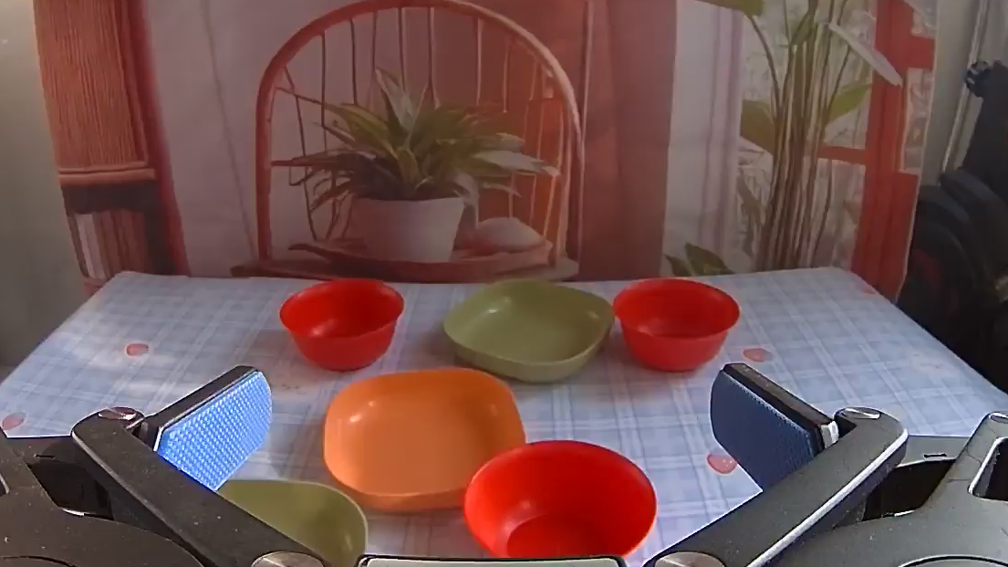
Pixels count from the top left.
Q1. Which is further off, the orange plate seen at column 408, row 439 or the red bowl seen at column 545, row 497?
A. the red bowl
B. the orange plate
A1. B. the orange plate

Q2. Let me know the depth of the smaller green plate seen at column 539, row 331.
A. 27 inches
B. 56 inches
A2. A. 27 inches

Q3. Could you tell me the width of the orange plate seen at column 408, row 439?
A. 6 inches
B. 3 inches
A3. A. 6 inches

